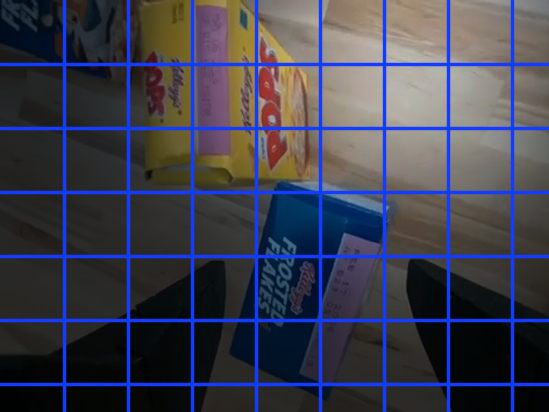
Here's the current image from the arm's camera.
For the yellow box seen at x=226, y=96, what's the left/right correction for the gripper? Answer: 33 millimeters left
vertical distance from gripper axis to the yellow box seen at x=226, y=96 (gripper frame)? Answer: 46 millimeters up
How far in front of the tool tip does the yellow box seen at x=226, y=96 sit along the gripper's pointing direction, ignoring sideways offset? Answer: 52 millimeters
